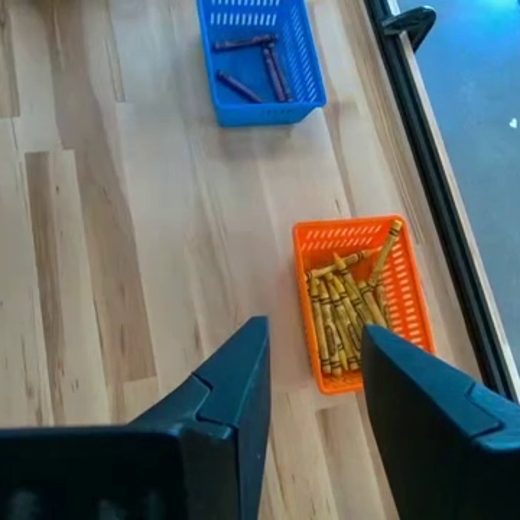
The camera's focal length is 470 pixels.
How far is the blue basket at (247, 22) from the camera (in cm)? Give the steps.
Actual size ≈ 11.9 cm
Edge pixels: (207, 67), (315, 52)
Size in pixels = √((315 - 207)² + (67 - 52)²) = 109 px
Distance = focal length × actual size / size in pixels = 470 × 11.9 / 109 = 51.3 cm
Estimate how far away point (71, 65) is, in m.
0.477
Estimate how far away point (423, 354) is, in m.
0.087
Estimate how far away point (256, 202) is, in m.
0.483
